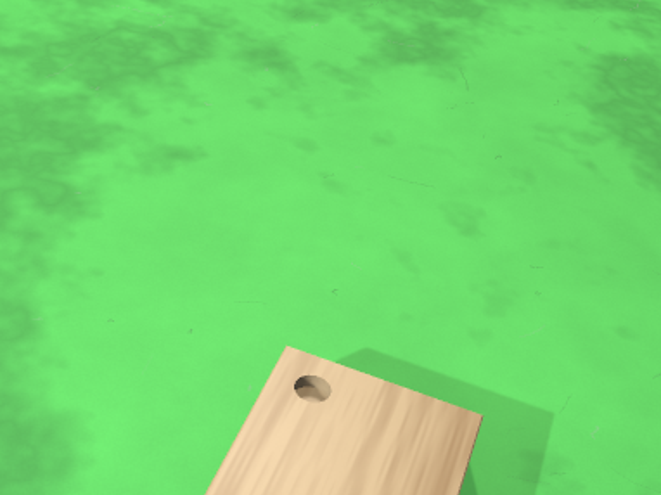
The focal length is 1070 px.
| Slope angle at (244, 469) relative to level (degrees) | 0 |
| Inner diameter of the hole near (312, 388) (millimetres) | 11 |
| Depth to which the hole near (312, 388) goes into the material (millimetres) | 5 |
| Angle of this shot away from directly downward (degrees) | 52 |
